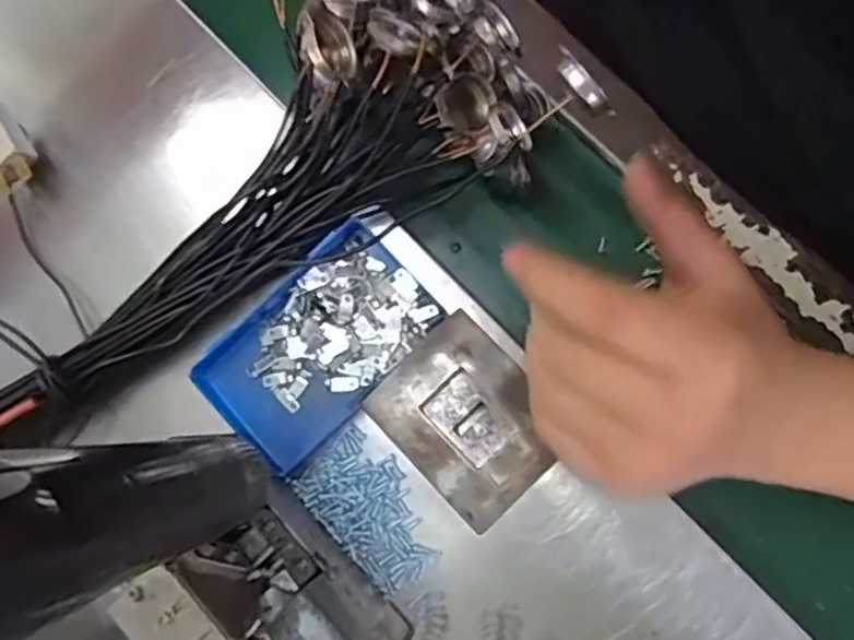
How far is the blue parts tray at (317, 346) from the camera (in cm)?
34.6
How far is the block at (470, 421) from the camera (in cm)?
32.5
